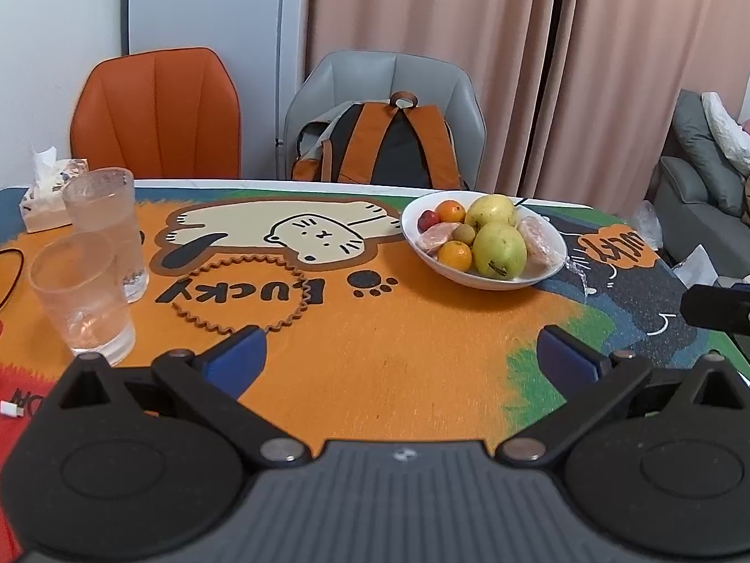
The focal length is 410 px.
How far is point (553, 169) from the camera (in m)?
1.821
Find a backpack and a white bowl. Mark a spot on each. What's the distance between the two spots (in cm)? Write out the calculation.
Backpack: at (369, 141), depth ≈ 85.9 cm
White bowl: at (427, 202), depth ≈ 53.8 cm
Gap in the image plane ≈ 18.3 cm
Depth gap = 85.9 − 53.8 = 32.1 cm
Straight-line distance = √(gap in the image plane² + depth gap²) = √(18.3² + 32.1²) = 36.9 cm
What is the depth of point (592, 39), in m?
1.511
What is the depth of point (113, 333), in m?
0.284
